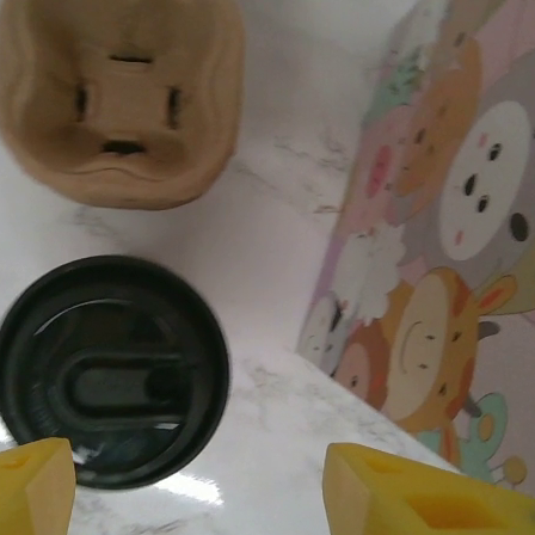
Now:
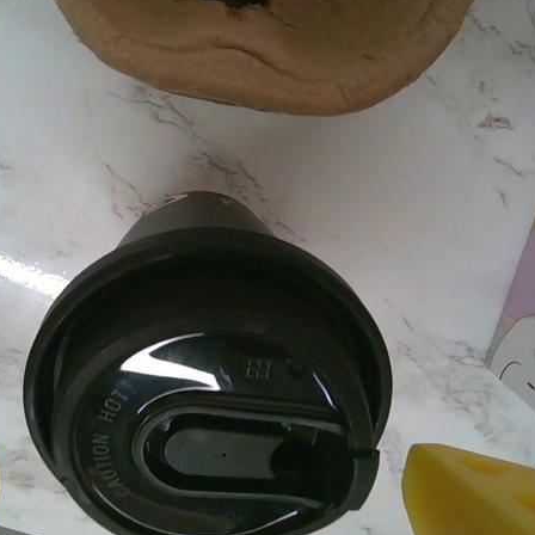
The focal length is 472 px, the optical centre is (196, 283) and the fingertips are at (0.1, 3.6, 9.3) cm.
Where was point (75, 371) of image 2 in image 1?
[15, 342]
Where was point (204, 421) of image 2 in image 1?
[98, 362]
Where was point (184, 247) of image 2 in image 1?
[79, 264]
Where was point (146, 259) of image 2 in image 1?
[58, 272]
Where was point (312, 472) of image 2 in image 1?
[175, 398]
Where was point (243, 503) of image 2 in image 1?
[135, 429]
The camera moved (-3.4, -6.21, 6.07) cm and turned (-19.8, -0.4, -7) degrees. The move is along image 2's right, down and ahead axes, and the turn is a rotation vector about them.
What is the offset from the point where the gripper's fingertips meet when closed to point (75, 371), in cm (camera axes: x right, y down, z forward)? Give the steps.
Same point in image 1: (15, 342)
Lens distortion: small
Corrected for the turn = (15, 342) rotated by (19.8, 0.4, 7) degrees = (19, 154)
Disparity in y = 154 - 371 = -217 px
Pixels from centre = 154 - 283 = -129 px
Depth = (focal length × move down - pixels from centre × move ahead) / disparity = (472 × (-6.21) - (-129) × 6.07) / (-217) = (-2931.12 - (-783.03)) / (-217) = -2148.09 / (-217) = 9.9 cm
Right of the camera = (x - centre x) × depth / focal length = (75 - 196) × 9.9 / 472 = -2.5 cm
Down from the camera = (y - centre y) × depth / focal length = (371 - 283) × 9.9 / 472 = 1.8 cm
From the fingertips = (right, down, depth) - fingertips = (-2.5, 1.8, 9.9) - (0.1, 3.6, 9.3) = (-2.6, -1.8, 0.6) cm
Would closing now pinch that exact spot? maybe
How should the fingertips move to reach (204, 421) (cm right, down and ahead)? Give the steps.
Same point in image 1: (98, 362)
Lens distortion: small
Corrected for the turn = (98, 362) rotated by (19.8, 0.4, 7) degrees = (102, 185)
Disparity in y = 185 - 421 = -236 px
Pixels from centre = 185 - 283 = -98 px
Depth = (focal length × move down - pixels from centre × move ahead) / disparity = (472 × (-6.21) - (-98) × 6.07) / (-236) = (-2931.12 - (-594.86)) / (-236) = -2336.26 / (-236) = 9.9 cm
Right of the camera = (x - centre x) × depth / focal length = (204 - 196) × 9.9 / 472 = 0.2 cm
Down from the camera = (y - centre y) × depth / focal length = (421 - 283) × 9.9 / 472 = 2.9 cm
From the fingertips = (right, down, depth) - fingertips = (0.2, 2.9, 9.9) - (0.1, 3.6, 9.3) = (0.1, -0.7, 0.6) cm
Would closing now pinch that exact spot? maybe
